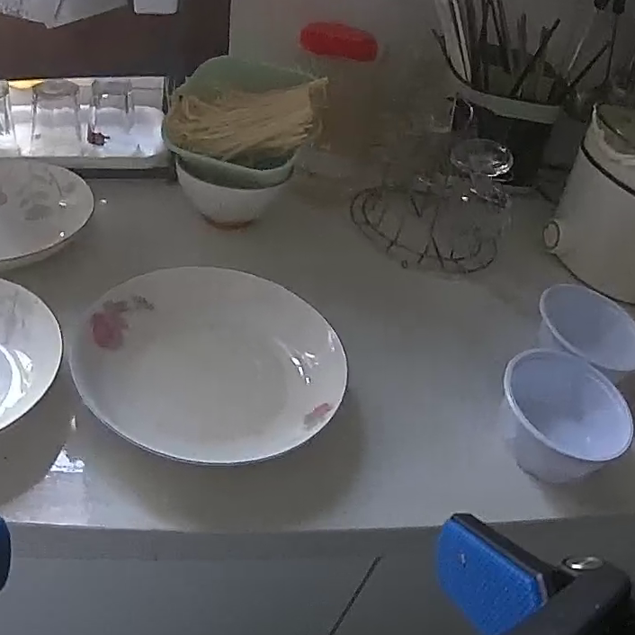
> How wide is the shallow white leaf-patterned ceramic plate at [204, 364], so I know how far to open the claw?
around 20 cm
